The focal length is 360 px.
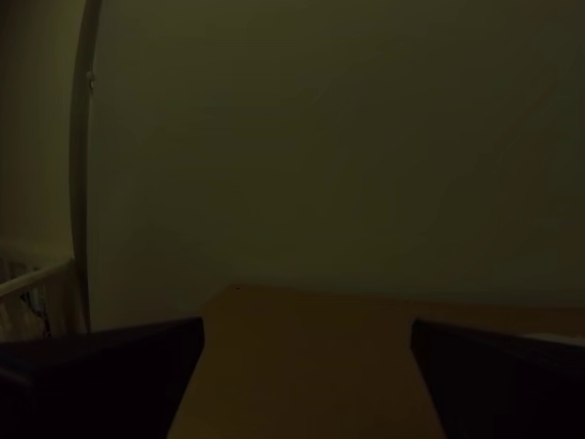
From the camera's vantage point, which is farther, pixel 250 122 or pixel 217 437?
pixel 250 122

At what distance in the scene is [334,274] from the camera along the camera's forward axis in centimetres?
58.7

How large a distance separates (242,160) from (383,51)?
29.7cm

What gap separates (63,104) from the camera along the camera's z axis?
63.7cm

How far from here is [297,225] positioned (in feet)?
1.924

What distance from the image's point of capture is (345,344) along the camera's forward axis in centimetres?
36.9

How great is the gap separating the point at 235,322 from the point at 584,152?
2.113 feet

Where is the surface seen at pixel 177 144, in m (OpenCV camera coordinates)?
(-0.208, -0.136, 0.604)

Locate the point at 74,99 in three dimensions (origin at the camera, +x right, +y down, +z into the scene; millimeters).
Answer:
(-467, -261, 618)

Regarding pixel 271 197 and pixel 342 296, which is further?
pixel 271 197

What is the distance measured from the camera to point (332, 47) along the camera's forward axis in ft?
1.731

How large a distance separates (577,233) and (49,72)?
3.809 ft

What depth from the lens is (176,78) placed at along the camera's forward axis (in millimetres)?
584

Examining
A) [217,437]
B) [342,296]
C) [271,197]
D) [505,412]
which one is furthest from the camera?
[271,197]

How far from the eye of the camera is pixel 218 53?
22.17 inches

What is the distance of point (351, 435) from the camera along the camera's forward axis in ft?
0.757

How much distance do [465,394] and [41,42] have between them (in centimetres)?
99.9

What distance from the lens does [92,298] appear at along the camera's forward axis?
70.6 cm

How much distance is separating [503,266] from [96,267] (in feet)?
2.668

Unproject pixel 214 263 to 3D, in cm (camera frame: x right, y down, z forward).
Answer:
(-14.1, 8.0, 62.7)

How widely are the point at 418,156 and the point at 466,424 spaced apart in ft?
1.686

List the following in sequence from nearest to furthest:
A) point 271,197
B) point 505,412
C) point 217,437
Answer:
point 505,412 < point 217,437 < point 271,197

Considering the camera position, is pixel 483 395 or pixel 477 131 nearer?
pixel 483 395
